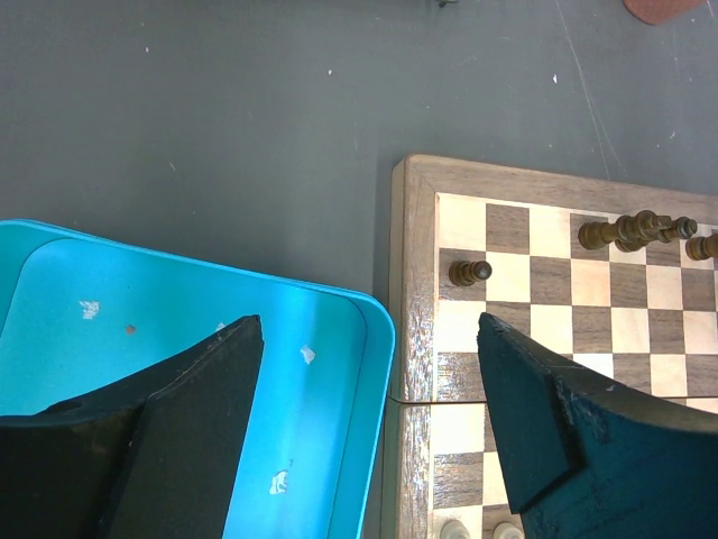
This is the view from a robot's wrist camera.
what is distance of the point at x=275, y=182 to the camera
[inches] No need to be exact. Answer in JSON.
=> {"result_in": 10}
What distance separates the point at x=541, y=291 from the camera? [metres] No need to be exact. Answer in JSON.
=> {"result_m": 0.27}
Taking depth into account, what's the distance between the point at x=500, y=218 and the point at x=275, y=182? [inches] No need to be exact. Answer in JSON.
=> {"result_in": 5}
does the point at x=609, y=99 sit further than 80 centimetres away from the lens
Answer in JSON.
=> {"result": false}
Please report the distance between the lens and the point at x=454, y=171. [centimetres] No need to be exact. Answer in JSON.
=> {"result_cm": 26}
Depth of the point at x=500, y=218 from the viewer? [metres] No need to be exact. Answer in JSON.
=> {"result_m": 0.27}
